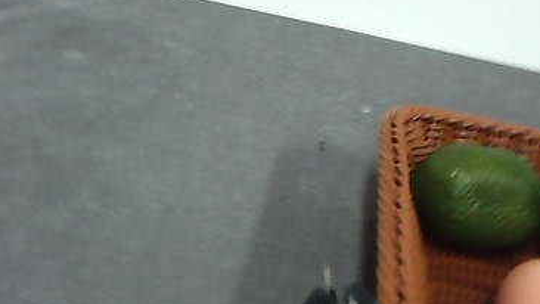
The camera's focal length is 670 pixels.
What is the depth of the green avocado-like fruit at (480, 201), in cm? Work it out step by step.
Actual span ≈ 5.8 cm
Edges: (480, 145), (480, 250)
Span in pixels = 250 - 145 = 105 px
Distance = focal length * actual span / span in pixels = 670 * 5.8 / 105 = 37.0 cm
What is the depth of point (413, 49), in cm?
73.4
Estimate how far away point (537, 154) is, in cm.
41.9
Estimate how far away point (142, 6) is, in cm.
67.7
